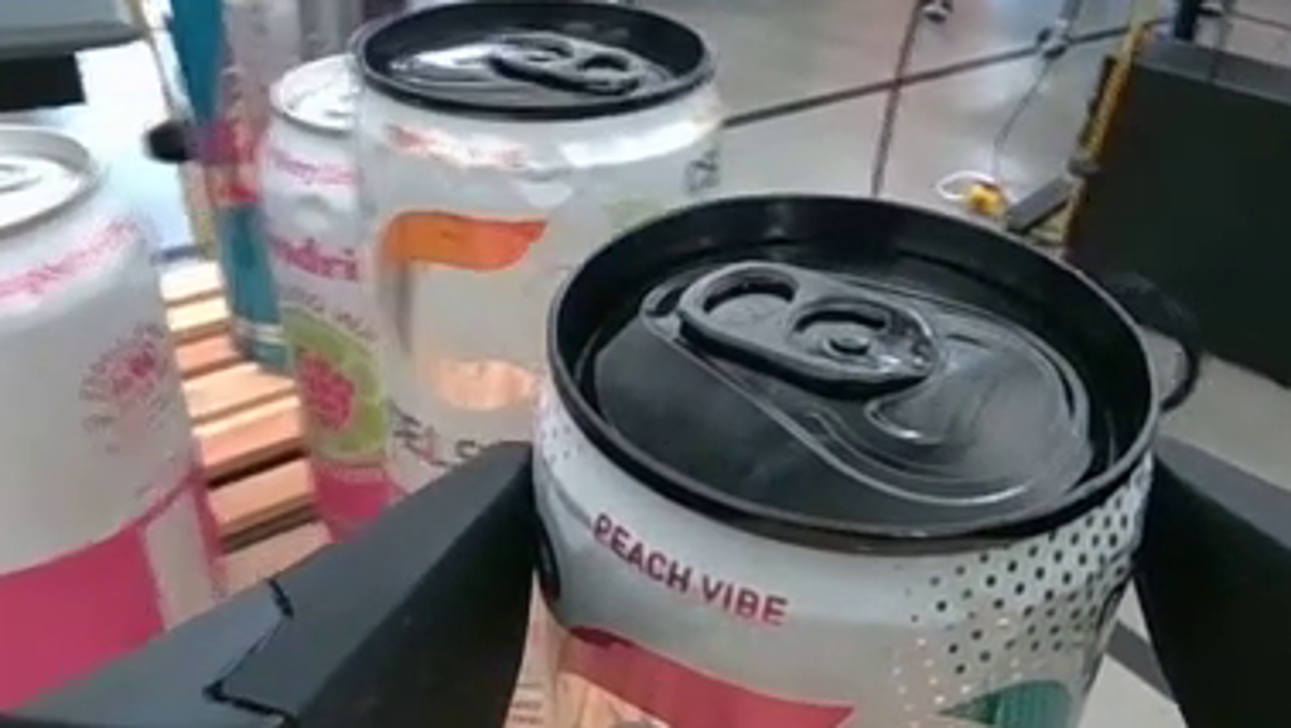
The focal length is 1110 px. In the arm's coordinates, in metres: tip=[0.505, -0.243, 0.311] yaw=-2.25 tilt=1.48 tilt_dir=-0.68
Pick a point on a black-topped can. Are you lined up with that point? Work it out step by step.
Black-topped can: pixel (831, 521)
Spot straight below the gripper: (843, 476)
Error right in the picture ≈ -0.004 m
Error up in the picture ≈ -0.027 m
Picture right, in the arm's axes = (cos(yaw), sin(yaw)) = (cos(-2.25), sin(-2.25)) = (-0.628, -0.778)
Picture up, in the arm's axes = (-sin(yaw), cos(yaw)) = (0.778, -0.628)
Move = error right × picture right + error up × picture up = -0.004 × (-0.628, -0.778) + (-0.027) × (0.778, -0.628) = (-0.018, 0.020) m
Target = tip + move = (0.505, -0.243) + (-0.018, 0.020) = (0.487, -0.223) m
Distance to move = √((-0.018)² + 0.020²) = 0.027 m
Lined up (within 0.02 m)? 0.027 ≥ 0.02, so no
